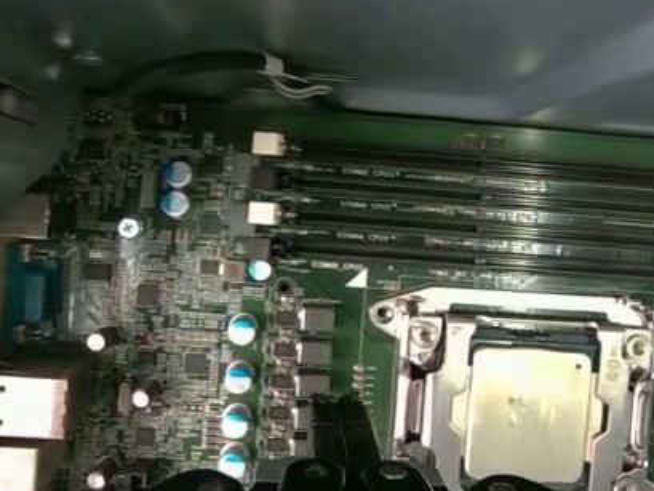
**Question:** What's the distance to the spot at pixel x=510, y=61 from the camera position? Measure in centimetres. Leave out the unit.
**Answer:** 14.5

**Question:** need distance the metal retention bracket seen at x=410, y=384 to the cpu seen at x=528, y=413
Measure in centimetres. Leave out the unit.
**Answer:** 3.9

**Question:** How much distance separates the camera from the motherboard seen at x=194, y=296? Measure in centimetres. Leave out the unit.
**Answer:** 20.4

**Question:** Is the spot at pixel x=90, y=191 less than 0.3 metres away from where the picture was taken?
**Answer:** Yes

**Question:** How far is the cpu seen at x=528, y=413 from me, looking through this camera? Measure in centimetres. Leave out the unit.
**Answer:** 20.7

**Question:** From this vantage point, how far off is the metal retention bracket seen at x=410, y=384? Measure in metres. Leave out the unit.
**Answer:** 0.207

